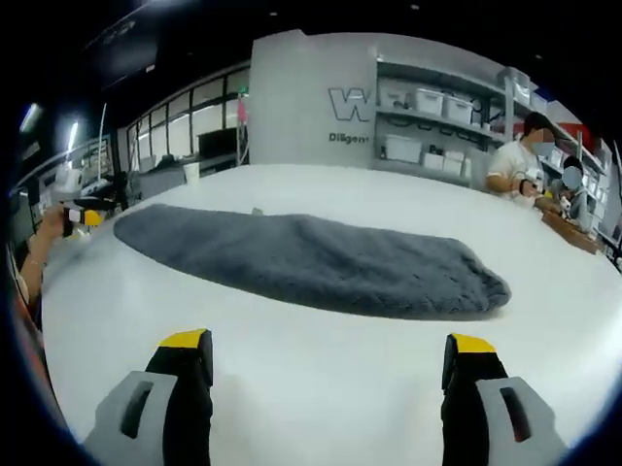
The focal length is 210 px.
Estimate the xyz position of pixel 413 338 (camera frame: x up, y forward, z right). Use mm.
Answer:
(-82, 149, 78)

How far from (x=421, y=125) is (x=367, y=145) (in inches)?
29.94

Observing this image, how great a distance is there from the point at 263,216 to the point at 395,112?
1.906 m

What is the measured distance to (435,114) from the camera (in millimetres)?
1473

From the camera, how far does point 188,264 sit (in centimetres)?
22.3

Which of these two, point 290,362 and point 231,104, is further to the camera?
point 231,104

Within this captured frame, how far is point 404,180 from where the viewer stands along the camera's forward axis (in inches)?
31.53

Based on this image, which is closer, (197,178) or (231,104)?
(197,178)

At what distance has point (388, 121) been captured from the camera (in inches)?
84.58

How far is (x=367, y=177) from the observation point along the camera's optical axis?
2.547 ft

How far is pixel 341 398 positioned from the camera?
0.106 meters

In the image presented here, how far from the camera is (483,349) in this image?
0.221ft

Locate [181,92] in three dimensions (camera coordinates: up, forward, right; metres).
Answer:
(3.326, 2.830, -3.125)

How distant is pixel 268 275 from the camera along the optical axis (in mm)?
206

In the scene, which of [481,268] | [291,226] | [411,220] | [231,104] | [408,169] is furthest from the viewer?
[231,104]

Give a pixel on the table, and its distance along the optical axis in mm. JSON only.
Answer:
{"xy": [321, 388], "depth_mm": 113}

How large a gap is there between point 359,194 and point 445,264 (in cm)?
35.0

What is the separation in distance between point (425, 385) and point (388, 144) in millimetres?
2289
